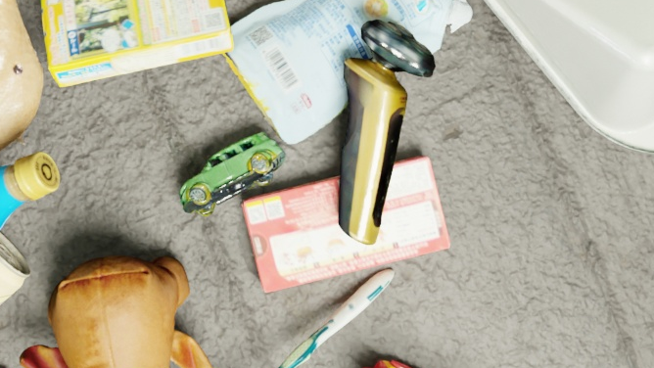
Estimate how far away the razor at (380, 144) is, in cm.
67.0
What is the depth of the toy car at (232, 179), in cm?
70.4
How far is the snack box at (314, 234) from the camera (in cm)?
71.3
